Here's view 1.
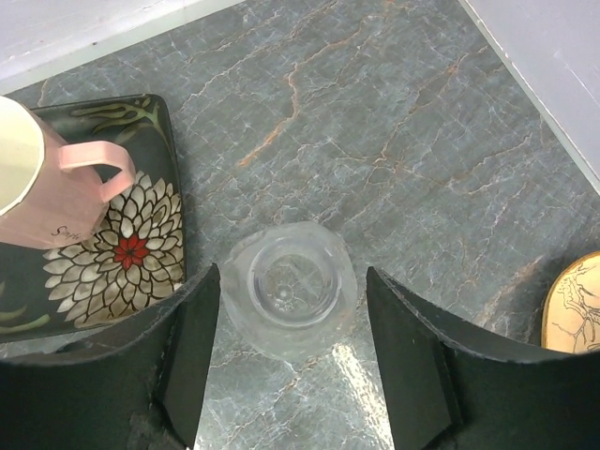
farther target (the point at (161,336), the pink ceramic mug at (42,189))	The pink ceramic mug at (42,189)
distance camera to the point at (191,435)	10.9 centimetres
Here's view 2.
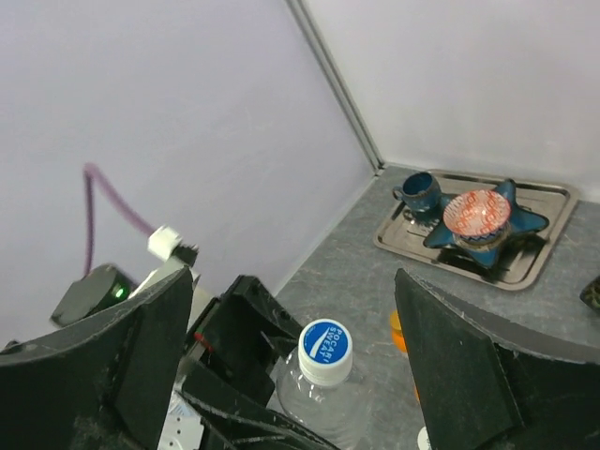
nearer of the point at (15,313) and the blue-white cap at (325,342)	The blue-white cap at (325,342)
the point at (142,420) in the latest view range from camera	10.1 centimetres
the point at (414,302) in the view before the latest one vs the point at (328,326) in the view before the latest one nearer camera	The point at (414,302) in the view before the latest one
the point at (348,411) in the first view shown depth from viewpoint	29.3 centimetres
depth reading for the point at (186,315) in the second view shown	14.0 centimetres
